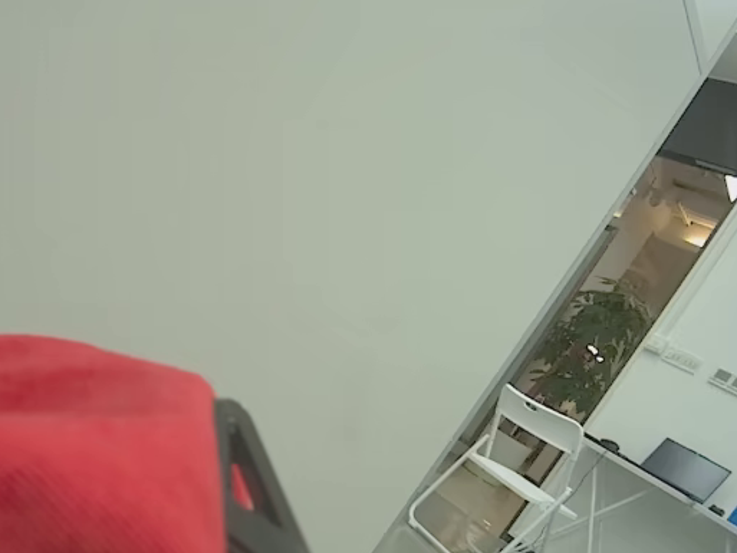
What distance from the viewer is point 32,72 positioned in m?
0.423

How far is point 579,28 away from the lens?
0.885 metres

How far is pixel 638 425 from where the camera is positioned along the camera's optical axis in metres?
3.554

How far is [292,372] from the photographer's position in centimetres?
76.7

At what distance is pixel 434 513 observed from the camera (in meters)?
3.261

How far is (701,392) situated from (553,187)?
280.8cm

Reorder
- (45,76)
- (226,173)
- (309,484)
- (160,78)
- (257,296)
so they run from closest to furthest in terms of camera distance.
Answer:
(45,76), (160,78), (226,173), (257,296), (309,484)

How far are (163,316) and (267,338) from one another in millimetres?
143

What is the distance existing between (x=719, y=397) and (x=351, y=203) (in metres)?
3.150

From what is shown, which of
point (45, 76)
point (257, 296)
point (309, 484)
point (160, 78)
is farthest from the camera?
point (309, 484)

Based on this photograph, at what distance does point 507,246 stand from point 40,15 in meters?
0.696

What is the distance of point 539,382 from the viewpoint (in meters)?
3.986

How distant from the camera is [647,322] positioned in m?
3.796

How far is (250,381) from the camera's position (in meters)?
0.718

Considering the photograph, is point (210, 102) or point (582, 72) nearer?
point (210, 102)

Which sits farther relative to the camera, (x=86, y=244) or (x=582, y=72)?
(x=582, y=72)

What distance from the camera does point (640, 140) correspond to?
114.6cm

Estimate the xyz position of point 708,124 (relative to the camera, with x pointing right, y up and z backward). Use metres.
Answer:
(1.557, 0.700, -3.919)

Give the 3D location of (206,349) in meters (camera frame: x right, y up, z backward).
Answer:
(-0.149, -0.068, -0.647)

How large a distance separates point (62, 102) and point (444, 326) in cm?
62.6

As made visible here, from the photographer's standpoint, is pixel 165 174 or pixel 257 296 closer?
pixel 165 174

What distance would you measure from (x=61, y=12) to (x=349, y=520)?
32.05 inches

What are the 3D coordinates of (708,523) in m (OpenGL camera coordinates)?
(1.360, -1.019, -3.195)
